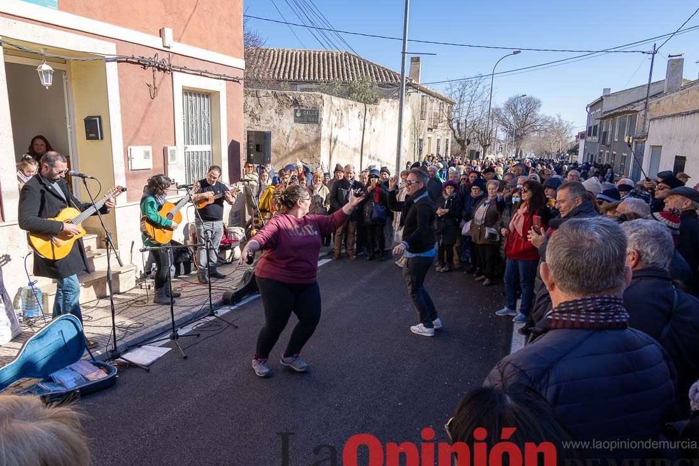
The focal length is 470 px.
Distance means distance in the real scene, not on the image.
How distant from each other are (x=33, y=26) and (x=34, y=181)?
2.35 metres

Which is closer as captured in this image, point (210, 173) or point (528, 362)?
point (528, 362)

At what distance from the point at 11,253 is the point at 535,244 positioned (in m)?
5.93

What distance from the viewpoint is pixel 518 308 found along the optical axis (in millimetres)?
6441

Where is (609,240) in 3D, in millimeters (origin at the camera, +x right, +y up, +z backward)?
(979, -28, -1770)

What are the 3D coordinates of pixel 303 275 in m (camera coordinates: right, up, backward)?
(-0.41, -0.38, -4.20)

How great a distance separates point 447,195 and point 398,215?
13.3ft

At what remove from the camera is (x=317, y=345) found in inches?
203

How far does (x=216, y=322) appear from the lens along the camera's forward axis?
5.80 meters

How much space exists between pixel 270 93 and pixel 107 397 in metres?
11.5

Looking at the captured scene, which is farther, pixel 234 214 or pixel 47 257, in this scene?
pixel 234 214

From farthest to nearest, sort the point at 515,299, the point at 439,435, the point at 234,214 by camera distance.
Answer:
the point at 234,214 > the point at 515,299 > the point at 439,435

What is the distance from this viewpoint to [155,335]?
5.37m

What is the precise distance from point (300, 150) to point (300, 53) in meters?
16.0

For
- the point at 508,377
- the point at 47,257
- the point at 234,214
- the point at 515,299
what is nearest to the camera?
the point at 508,377

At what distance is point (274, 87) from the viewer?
79.9 feet

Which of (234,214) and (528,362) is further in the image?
(234,214)

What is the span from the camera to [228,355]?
4.86 meters

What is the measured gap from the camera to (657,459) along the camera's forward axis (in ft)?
5.37

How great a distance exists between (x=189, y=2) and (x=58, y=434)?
870 centimetres

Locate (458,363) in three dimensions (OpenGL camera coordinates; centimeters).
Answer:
(112, -134, -478)

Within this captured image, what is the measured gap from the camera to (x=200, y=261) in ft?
25.4

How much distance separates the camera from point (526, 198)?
5.72 meters
